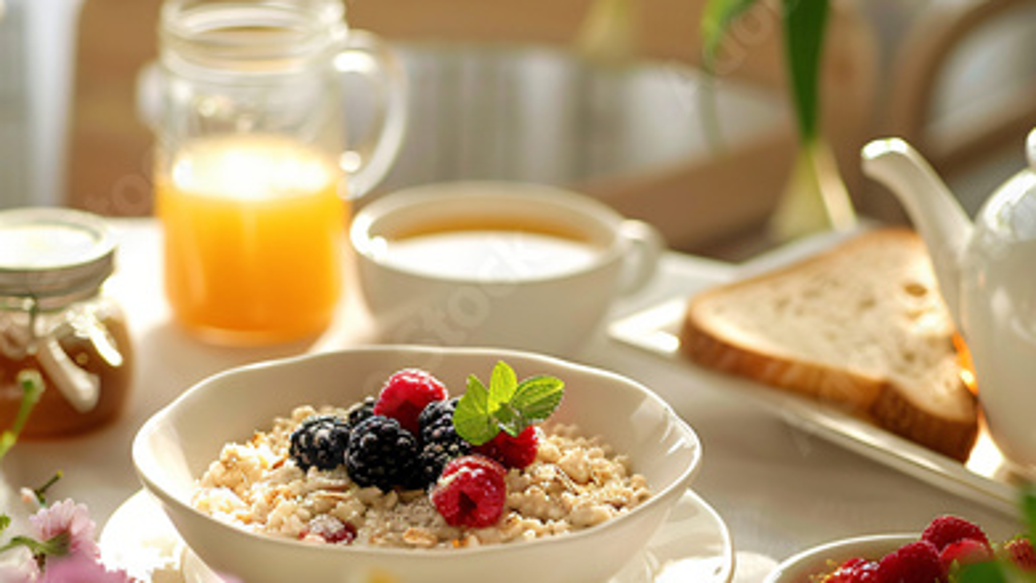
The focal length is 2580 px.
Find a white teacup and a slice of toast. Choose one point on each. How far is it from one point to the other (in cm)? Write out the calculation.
White teacup: pixel (496, 266), depth ~ 93.6 cm
Slice of toast: pixel (846, 337), depth ~ 90.1 cm
Difference across the image ~ 12.4 cm
Depth difference = 93.6 - 90.1 = 3.5 cm
Distance = sqrt(difference across the image**2 + depth difference**2) = sqrt(12.4**2 + 3.5**2) = 12.9 cm
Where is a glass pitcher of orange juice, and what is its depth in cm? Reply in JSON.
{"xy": [263, 152], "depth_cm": 97.4}
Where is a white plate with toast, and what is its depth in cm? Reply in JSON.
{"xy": [828, 417], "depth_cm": 85.8}
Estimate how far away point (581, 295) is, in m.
0.905
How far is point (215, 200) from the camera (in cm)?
94.5
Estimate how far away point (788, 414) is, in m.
0.863
